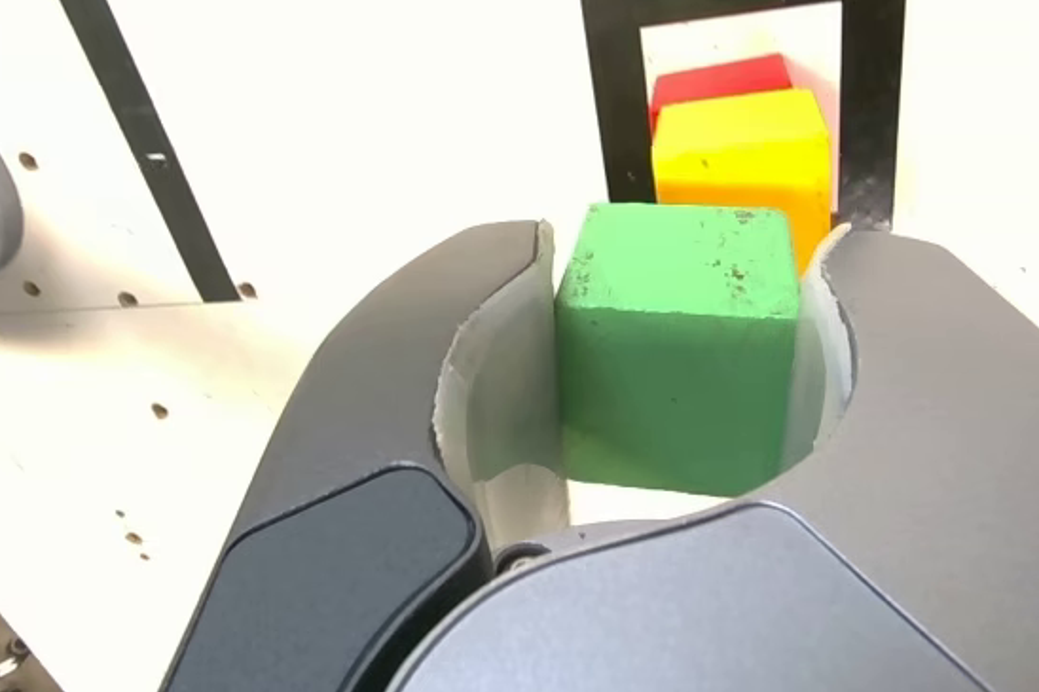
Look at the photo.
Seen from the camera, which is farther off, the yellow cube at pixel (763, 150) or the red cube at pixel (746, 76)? the red cube
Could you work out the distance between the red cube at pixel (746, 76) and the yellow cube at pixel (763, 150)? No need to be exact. about 71 millimeters
